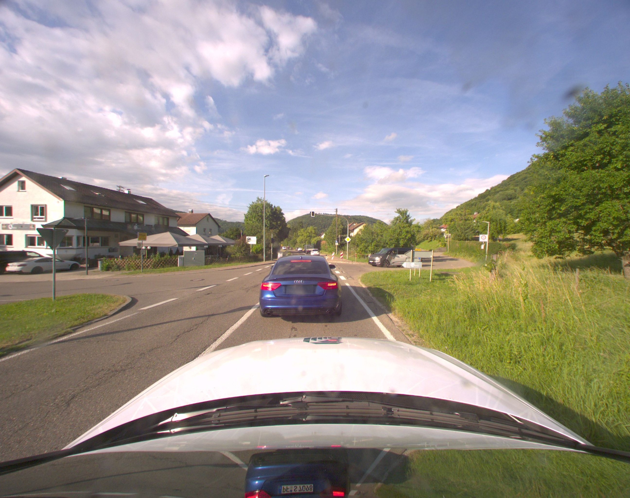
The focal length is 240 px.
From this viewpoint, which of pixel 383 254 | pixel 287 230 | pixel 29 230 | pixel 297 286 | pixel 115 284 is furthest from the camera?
pixel 287 230

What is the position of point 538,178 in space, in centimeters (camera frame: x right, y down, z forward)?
(950, -298, 1026)

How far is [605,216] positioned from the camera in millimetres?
8254

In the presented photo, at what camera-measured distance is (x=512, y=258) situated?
18.6 m

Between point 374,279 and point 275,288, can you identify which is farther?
point 374,279

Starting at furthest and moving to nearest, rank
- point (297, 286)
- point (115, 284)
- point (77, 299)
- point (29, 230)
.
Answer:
point (29, 230) → point (115, 284) → point (77, 299) → point (297, 286)

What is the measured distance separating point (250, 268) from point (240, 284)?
1048cm

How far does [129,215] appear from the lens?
31644mm

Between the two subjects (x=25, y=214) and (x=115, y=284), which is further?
(x=25, y=214)

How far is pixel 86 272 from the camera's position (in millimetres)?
21325

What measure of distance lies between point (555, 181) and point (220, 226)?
5794cm

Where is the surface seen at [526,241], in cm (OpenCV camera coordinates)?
(1008, -29, 1150)

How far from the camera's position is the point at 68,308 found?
696 centimetres

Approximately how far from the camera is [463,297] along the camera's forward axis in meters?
5.96

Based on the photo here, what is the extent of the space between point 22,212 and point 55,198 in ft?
14.5

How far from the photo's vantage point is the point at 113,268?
70.9 feet

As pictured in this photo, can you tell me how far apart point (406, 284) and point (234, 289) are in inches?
276

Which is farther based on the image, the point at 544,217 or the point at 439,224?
the point at 439,224

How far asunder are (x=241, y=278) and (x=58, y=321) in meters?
8.09

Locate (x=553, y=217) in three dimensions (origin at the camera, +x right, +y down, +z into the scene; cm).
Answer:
(1097, -138, 1107)

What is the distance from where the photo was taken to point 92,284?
13.4 meters

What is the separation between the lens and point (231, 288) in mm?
9668

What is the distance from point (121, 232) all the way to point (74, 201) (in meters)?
5.15
